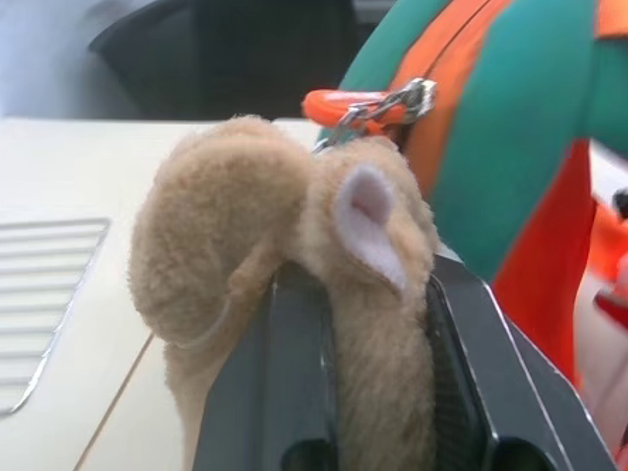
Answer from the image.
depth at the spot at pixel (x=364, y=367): 0.072 m
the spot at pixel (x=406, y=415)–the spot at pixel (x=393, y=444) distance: 0.004 m
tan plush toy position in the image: (x=272, y=269)
